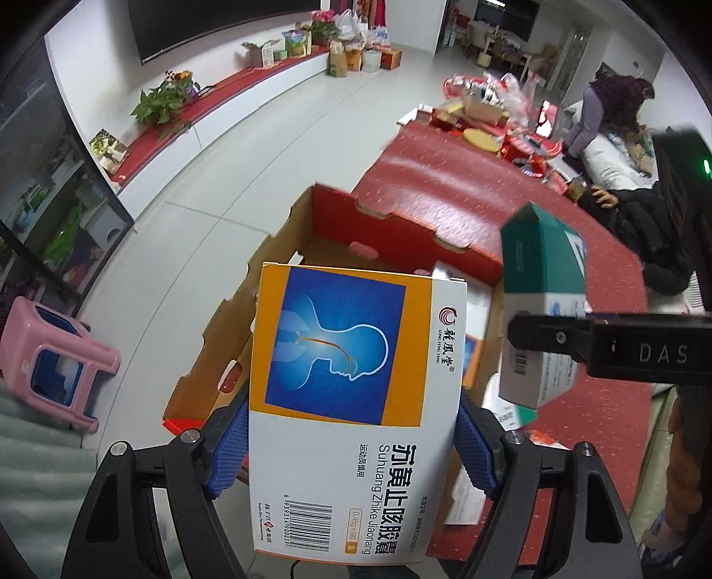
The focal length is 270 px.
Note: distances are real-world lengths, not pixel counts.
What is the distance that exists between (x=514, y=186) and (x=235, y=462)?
0.64 m

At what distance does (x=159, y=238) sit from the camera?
1016 millimetres

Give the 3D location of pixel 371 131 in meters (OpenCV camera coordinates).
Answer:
(0.120, -1.077, 1.428)

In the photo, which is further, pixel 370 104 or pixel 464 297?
pixel 370 104

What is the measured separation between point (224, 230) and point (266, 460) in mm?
1152

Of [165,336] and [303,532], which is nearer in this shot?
[303,532]

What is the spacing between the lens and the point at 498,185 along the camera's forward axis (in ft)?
1.53

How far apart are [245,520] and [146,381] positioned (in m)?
0.60

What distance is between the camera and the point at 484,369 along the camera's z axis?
9.44 inches

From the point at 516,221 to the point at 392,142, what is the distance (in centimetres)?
46.9

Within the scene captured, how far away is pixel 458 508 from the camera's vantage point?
0.22m

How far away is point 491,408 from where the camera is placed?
269 millimetres

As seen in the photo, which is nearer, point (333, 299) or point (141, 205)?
point (333, 299)

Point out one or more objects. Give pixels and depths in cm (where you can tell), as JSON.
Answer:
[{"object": "orange-and-blue medicine box", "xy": [351, 356], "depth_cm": 9.3}, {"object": "person", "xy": [610, 106]}, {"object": "pink stool", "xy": [48, 351]}, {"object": "open cardboard carton", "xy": [400, 227], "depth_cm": 29.2}]

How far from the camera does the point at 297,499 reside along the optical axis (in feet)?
0.28

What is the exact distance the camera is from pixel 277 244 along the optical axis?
0.28 meters

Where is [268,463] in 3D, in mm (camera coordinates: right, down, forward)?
(-32, 59, 88)

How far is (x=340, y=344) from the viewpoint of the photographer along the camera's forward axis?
0.09m
